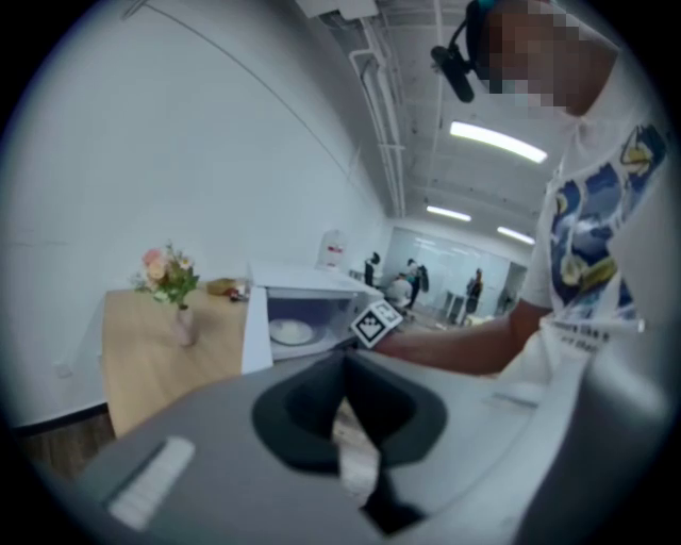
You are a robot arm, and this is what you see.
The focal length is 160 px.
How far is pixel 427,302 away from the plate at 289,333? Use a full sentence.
The distance from pixel 427,302 to the plate at 289,333 is 502 centimetres.

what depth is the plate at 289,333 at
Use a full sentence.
From where the picture was taken, the plate at 289,333 is about 50 centimetres away.

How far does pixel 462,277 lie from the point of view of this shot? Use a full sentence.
Pixel 462,277 has a depth from the camera of 419 centimetres.

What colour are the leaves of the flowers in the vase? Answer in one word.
Green

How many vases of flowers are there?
Just one

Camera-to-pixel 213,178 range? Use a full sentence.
The distance between the camera and pixel 213,178 comes out to 68 centimetres.

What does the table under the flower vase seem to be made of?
It seems to be made of light-coloured wood.

